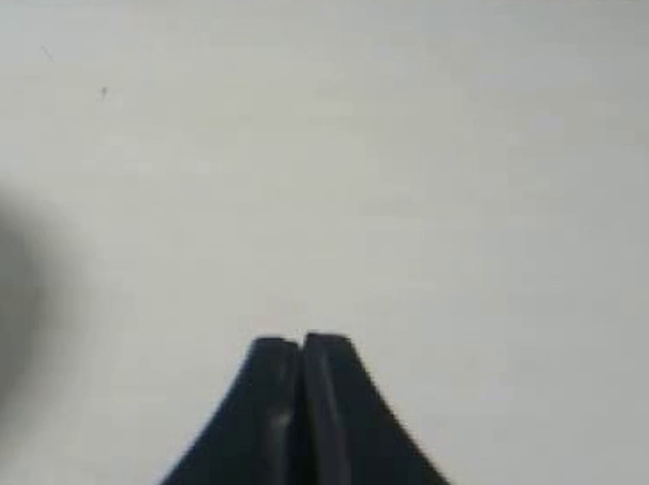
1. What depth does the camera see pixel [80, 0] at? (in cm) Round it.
Approximately 60 cm.
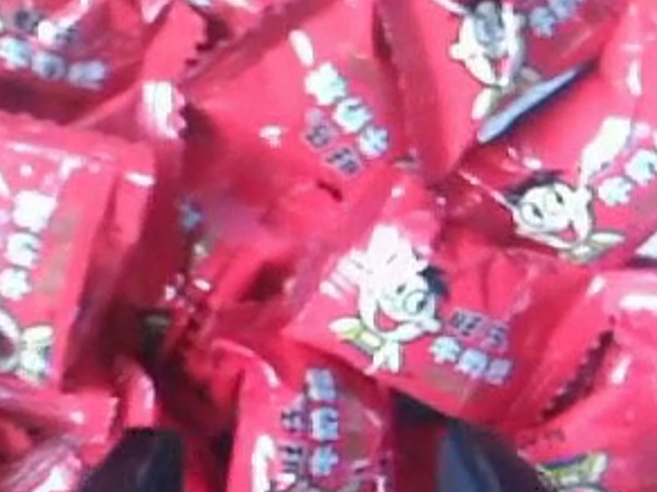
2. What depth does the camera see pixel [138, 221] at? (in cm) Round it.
Approximately 14 cm.
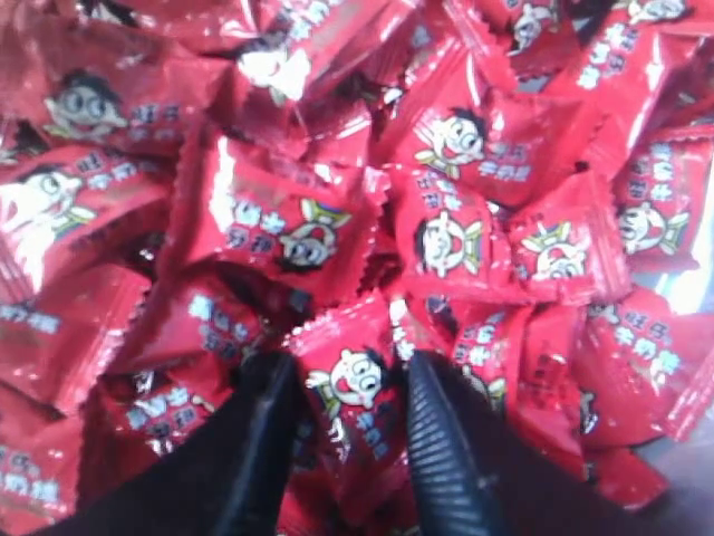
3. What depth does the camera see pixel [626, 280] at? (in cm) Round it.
Approximately 12 cm.
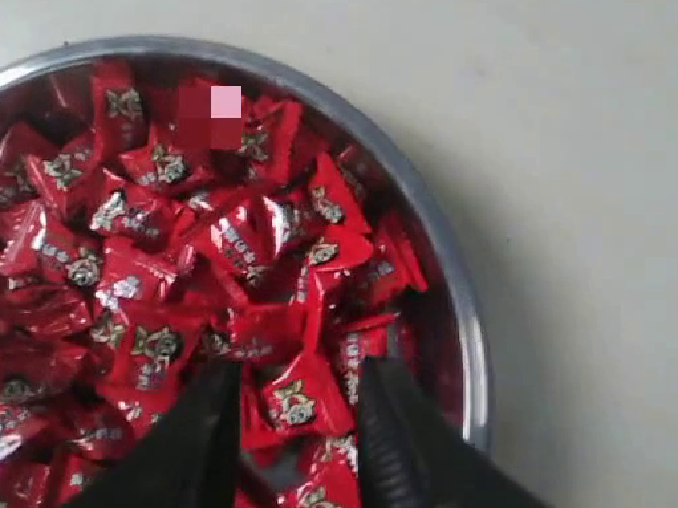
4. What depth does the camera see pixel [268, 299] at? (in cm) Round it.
Approximately 24 cm.
